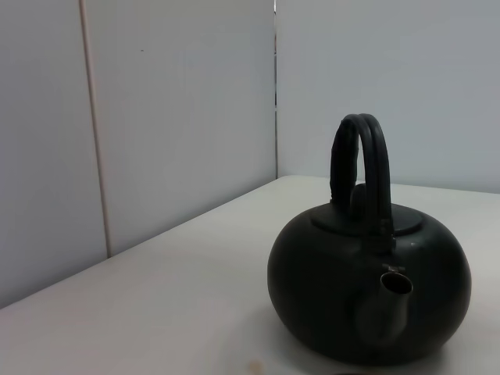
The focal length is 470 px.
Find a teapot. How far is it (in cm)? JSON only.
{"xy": [369, 276], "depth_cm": 26.9}
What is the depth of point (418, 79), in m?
0.691
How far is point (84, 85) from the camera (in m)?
0.449
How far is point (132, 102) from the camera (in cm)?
50.4
